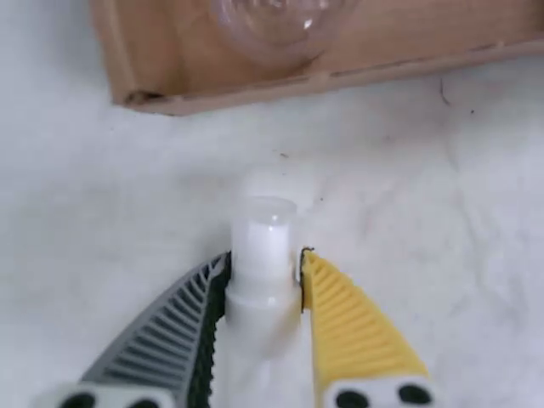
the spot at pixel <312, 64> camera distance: 13 centimetres
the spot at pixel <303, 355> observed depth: 15 centimetres
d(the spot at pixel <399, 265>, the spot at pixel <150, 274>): 9 centimetres
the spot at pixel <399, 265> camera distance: 15 centimetres
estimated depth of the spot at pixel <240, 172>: 14 centimetres
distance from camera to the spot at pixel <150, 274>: 14 centimetres
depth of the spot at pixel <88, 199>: 14 centimetres
